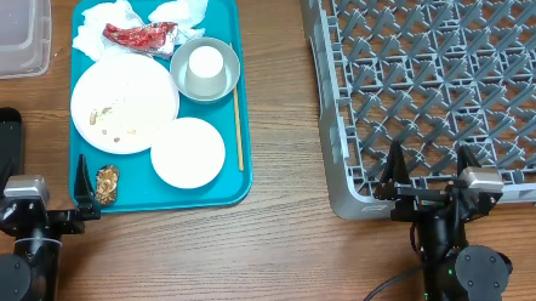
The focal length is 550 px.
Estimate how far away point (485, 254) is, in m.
0.593
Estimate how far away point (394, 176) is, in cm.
69.6
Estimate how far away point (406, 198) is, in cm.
69.6
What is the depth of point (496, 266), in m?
0.588
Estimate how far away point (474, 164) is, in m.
0.722
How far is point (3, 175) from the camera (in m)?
0.730
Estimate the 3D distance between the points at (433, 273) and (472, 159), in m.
0.166
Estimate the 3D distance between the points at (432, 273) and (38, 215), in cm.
48.6
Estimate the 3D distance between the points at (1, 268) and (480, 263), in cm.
51.1
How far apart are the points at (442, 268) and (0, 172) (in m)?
0.555
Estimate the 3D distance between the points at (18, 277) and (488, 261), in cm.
50.0
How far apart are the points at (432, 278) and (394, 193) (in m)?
0.108
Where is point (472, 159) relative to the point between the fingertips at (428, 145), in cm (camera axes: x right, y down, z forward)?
4.9, 1.8, -2.2
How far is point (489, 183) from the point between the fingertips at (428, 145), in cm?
8.9
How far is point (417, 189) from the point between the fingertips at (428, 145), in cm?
9.1
